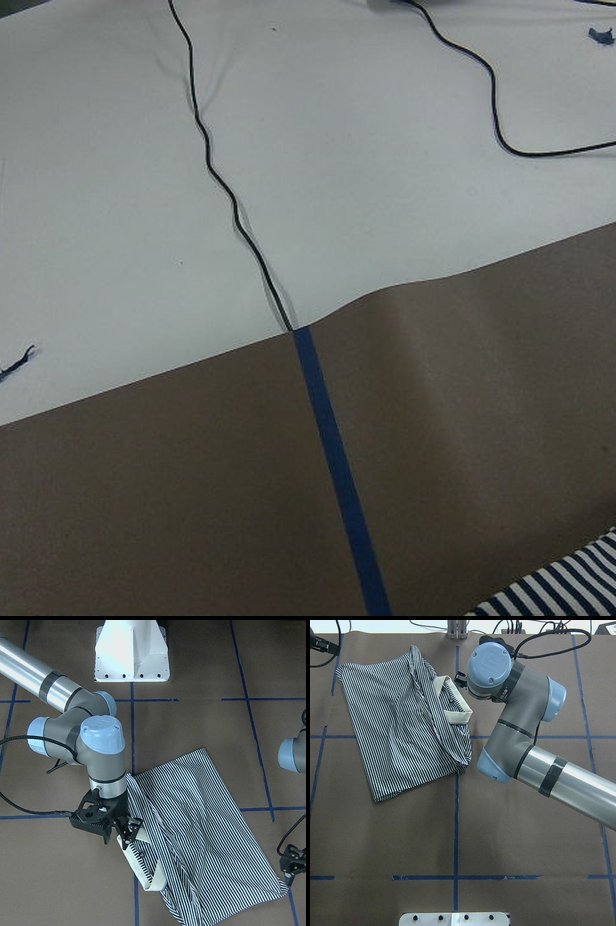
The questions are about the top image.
Operator: Kindly provide the distance between point column 153, row 294 and point column 608, row 71.
A) 46 centimeters
B) 10 centimeters
C) 5 centimeters
D) 22 centimeters
Robot: A) 46 centimeters
Operator: the depth at point column 261, row 27?
A) 69 centimeters
B) 175 centimeters
C) 110 centimeters
Robot: A) 69 centimeters
Operator: Compare the depth of point column 207, row 272 and point column 80, row 477. Which is farther?
A) point column 80, row 477
B) point column 207, row 272
Robot: B) point column 207, row 272
